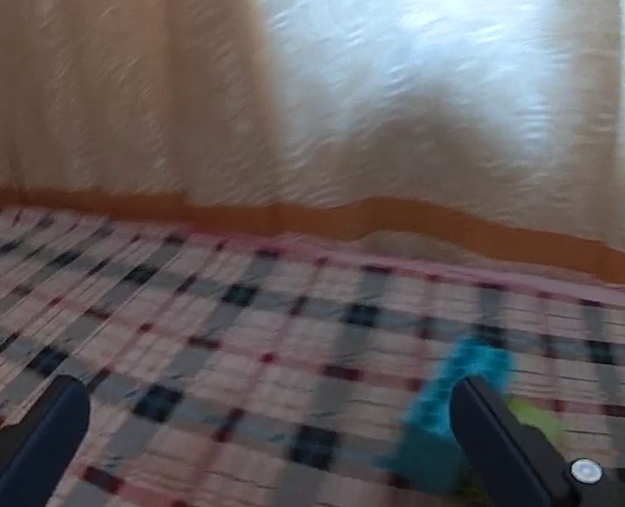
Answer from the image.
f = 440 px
**Question:** How much extra depth does the plaid cloth @ (210, 339) have over the point at (21, 404), in inches?
**Answer:** 2.5 inches

**Question:** What's the depth to the turquoise studded block @ (438, 424), in inches?
**Answer:** 6.1 inches

**Question:** distance from the turquoise studded block @ (438, 424) to the plaid cloth @ (210, 339), in inches?
**Answer:** 5.9 inches

**Question:** What distance separates the point at (331, 27) from the camera, in inches?
**Answer:** 10.5 inches

**Question:** Farther one, the point at (45, 325) or the point at (327, 473)?
**Answer:** the point at (45, 325)

**Question:** Quick one: depth of the point at (553, 316), in inches?
**Answer:** 10.9 inches

**Question:** i need the depth for the point at (359, 89)
[inches]
**Answer:** 11.9 inches

